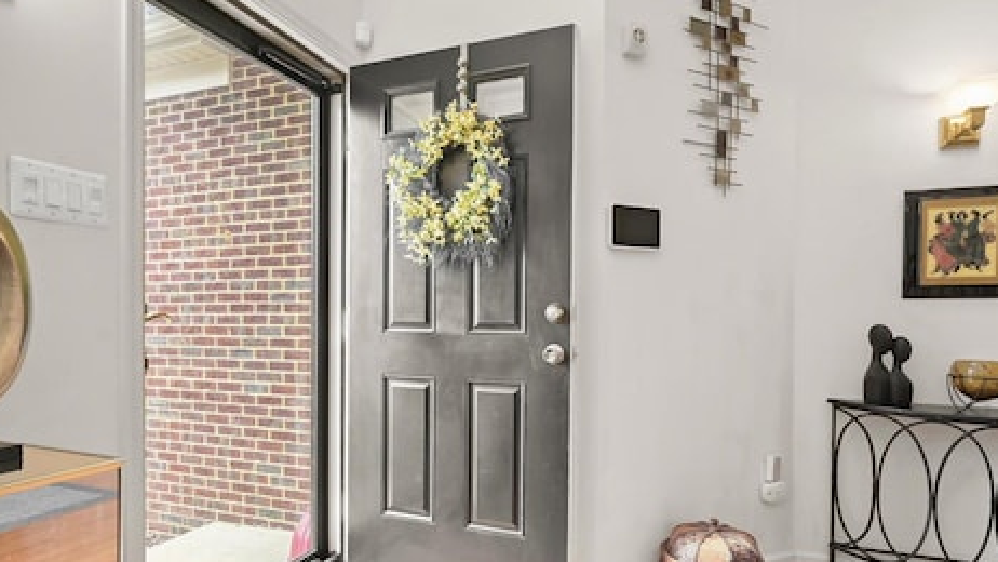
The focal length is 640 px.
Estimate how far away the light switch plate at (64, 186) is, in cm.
141.9
